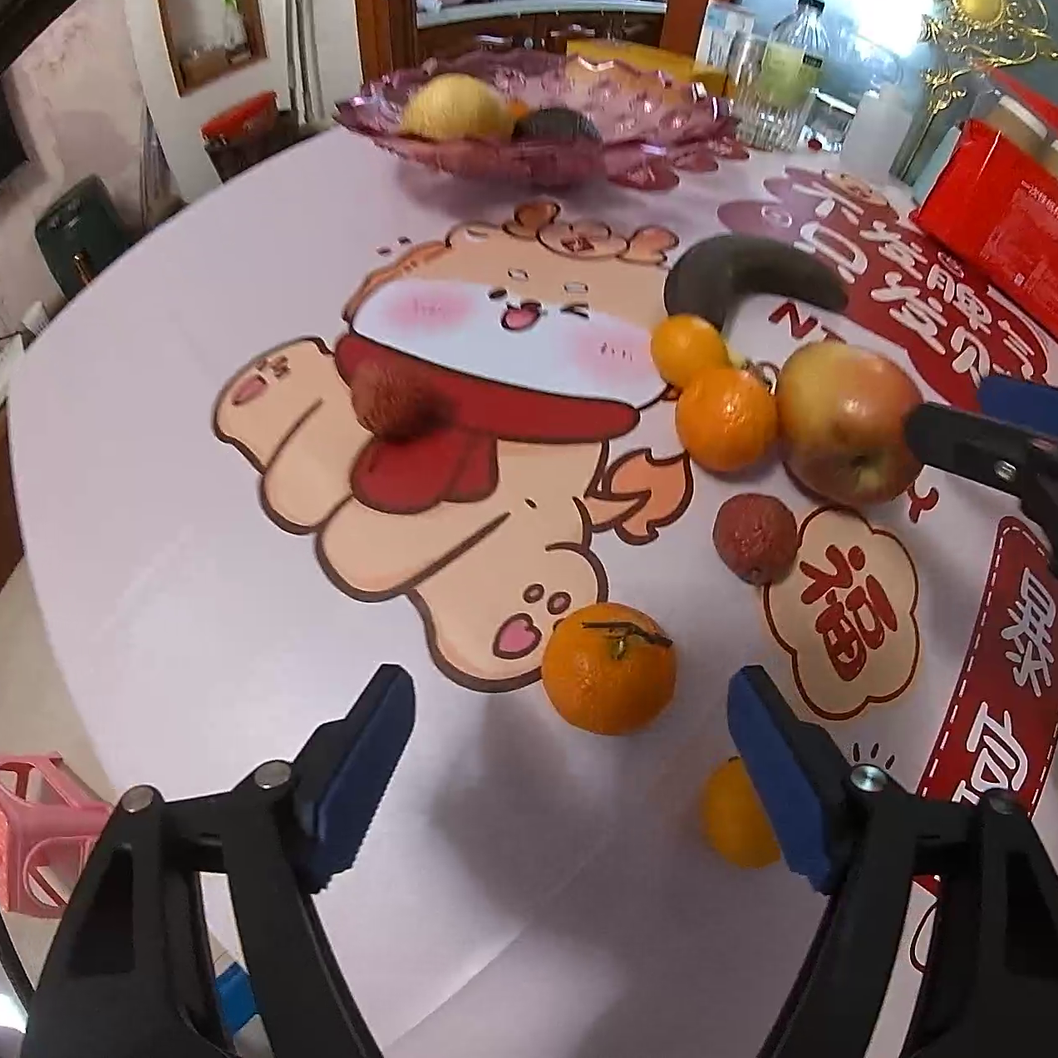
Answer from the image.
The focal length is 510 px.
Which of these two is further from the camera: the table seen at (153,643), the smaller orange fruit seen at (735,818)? table
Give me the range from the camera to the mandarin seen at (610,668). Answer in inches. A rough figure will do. 5
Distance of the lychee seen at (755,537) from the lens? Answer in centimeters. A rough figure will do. 16
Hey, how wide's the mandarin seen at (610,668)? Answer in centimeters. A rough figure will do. 4
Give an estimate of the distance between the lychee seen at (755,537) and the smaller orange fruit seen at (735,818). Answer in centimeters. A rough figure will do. 9
